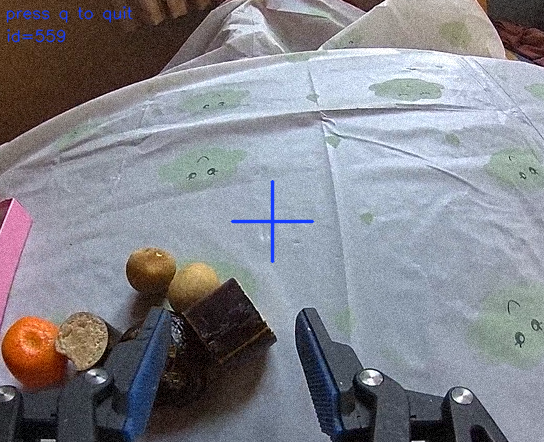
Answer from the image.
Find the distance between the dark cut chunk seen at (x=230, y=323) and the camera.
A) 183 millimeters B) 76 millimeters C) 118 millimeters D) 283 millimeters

C) 118 millimeters

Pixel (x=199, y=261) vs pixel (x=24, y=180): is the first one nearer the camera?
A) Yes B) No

A) Yes

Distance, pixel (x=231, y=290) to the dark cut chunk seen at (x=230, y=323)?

14 millimeters.

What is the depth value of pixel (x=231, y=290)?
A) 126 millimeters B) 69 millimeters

A) 126 millimeters

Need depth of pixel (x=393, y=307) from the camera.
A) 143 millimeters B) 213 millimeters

A) 143 millimeters

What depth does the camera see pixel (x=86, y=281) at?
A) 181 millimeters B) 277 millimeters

A) 181 millimeters

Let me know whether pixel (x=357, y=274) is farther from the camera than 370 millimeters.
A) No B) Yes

A) No

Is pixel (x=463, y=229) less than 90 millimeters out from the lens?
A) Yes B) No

B) No

